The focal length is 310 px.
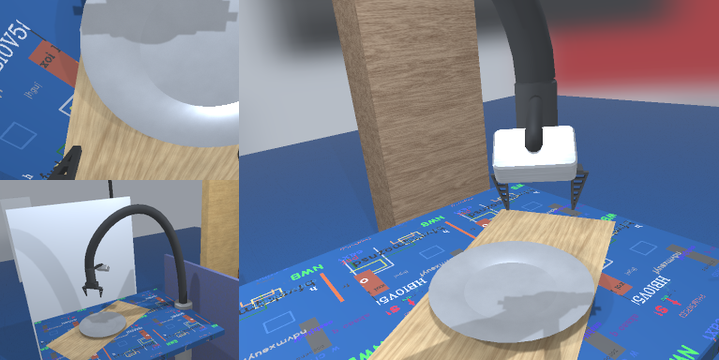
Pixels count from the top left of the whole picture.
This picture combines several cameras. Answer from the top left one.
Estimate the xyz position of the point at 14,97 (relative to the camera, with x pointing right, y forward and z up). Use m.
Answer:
(-0.100, 0.313, -0.007)

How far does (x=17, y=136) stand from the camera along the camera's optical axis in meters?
0.349

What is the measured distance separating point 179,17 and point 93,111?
133 millimetres

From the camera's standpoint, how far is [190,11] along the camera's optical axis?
22.9cm

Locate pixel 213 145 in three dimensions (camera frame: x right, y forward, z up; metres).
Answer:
(0.096, 0.305, -0.057)

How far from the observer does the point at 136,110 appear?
0.951 feet

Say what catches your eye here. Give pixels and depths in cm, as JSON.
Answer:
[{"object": "plate", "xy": [220, 25], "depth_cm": 23.3}]

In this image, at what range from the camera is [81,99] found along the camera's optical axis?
12.02 inches

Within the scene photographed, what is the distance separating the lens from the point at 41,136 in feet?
1.133

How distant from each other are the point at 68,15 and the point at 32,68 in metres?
0.066

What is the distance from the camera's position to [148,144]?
33.5 centimetres

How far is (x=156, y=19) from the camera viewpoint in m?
0.238

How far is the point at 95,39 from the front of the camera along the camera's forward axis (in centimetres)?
24.6
